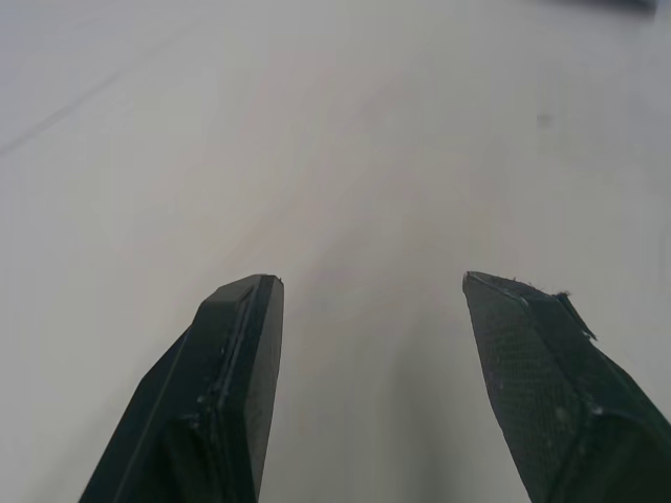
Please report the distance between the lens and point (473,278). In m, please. Around 0.094 m.
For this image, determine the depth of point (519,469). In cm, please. Roughly 7.2 cm from the viewpoint.
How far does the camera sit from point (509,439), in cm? The depth is 7.5 cm.
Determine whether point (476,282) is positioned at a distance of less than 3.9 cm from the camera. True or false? false
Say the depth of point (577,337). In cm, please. I'd say 6.4 cm.
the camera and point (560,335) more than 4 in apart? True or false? false
